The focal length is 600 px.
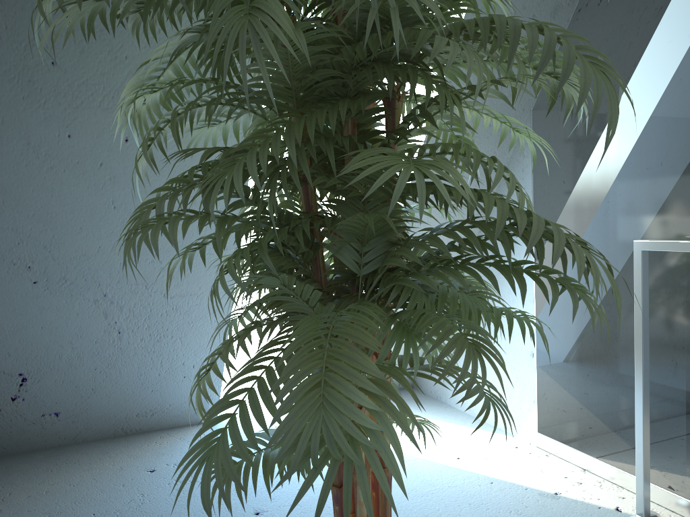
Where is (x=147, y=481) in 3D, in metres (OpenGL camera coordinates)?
(-0.74, -0.84, -2.26)

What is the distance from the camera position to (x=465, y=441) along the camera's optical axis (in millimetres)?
2532

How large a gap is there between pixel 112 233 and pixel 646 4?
1.89 meters

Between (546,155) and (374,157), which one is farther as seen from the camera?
(546,155)

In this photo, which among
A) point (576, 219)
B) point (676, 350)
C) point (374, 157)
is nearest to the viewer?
point (374, 157)

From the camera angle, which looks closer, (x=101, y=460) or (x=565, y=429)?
(x=565, y=429)

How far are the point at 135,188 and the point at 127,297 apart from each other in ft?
1.61

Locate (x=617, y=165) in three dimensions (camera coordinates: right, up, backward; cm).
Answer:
(91, 31, -200)

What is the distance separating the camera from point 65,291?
214cm

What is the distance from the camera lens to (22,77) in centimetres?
164

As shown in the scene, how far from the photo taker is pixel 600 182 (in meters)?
2.07

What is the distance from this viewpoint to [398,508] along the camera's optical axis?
6.47 feet

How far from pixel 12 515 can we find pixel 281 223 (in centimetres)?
167

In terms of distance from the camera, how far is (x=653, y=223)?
1.89 metres

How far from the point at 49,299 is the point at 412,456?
4.93 ft

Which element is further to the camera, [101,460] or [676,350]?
[101,460]

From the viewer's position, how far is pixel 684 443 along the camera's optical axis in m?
1.83

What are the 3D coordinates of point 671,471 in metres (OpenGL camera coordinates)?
(1.03, -0.67, -1.88)

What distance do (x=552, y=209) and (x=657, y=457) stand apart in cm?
93

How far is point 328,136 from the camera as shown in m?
1.12

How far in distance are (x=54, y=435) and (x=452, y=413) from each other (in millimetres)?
1811

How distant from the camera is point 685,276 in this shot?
1796mm

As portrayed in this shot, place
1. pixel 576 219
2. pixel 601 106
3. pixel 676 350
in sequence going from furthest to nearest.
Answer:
pixel 576 219, pixel 601 106, pixel 676 350
